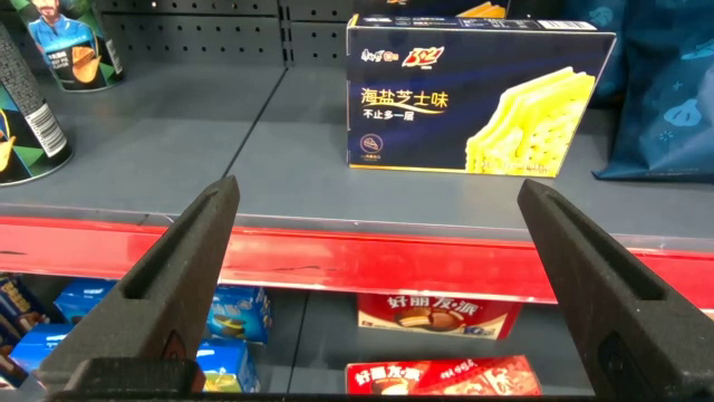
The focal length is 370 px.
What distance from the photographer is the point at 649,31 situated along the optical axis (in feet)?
0.935

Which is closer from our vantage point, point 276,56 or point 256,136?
point 256,136

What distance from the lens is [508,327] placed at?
0.593 meters

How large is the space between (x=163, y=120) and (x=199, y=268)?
0.318 meters

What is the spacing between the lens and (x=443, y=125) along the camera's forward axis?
259 millimetres

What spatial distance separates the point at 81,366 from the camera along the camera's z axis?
0.060 metres

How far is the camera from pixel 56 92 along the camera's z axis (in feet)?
1.366

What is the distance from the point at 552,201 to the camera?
11.0 cm

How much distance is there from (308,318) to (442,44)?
52.5 cm

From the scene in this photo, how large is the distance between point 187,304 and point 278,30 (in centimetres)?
41.7

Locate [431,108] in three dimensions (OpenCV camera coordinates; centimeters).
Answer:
(5.2, -6.3, 25.2)

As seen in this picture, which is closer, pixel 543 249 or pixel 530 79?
pixel 543 249

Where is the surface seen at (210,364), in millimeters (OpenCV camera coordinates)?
(-182, 205, 455)

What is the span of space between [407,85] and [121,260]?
235 millimetres

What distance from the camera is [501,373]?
455 millimetres

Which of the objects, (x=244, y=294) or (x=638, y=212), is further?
(x=244, y=294)

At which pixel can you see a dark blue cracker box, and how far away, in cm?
(480, 95), 24.3 cm

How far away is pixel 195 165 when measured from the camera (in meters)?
0.297
